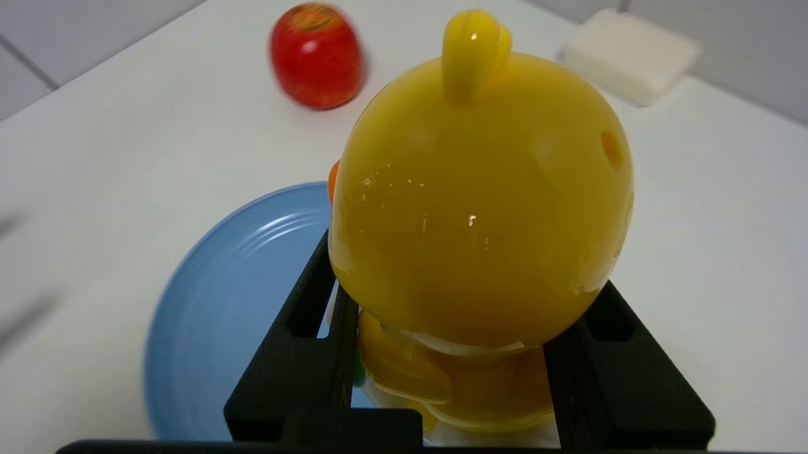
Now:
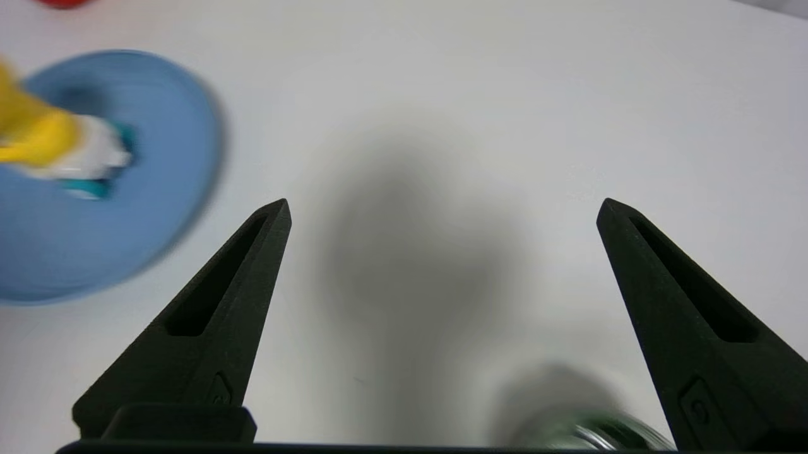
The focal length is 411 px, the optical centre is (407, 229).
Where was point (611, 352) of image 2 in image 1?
out of view
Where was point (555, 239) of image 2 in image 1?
out of view
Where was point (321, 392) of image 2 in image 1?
out of view
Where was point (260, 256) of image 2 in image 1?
on the gripper
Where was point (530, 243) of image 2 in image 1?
out of view
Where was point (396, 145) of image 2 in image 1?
hidden
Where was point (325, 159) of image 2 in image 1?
hidden
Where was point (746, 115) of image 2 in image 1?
out of view
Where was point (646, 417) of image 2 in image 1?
out of view
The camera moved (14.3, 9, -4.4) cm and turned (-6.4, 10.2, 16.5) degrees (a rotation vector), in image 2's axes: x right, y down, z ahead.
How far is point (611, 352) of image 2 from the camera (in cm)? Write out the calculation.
Match in image 1: out of view, so can't triangulate
Estimated depth ≈ 23.8 cm
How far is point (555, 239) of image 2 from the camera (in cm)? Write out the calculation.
Match in image 1: out of view, so can't triangulate
Estimated depth ≈ 26.6 cm
